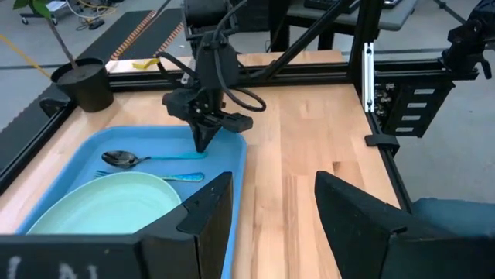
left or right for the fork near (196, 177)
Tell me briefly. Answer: Measured against the claw, the fork near (196, 177) lies left.
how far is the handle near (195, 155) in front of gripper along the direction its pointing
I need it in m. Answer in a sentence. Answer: The forward distance from the fingertips along the gripper's axis to the handle near (195, 155) is 0.364 metres.
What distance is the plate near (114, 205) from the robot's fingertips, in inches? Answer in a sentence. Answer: The separation between the fingertips and the plate near (114, 205) measures 16.2 inches.
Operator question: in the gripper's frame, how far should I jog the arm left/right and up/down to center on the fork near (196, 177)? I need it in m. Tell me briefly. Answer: Move 0.108 metres left and 0.163 metres down.
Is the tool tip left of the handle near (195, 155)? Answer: No
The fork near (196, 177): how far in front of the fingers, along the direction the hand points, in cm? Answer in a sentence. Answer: The forward offset of the fork near (196, 177) from the gripper's fingertips along the tool axis is 31.5 centimetres.
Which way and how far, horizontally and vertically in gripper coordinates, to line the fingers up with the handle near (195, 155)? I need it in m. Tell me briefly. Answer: It's 0.119 metres left and 0.140 metres down.
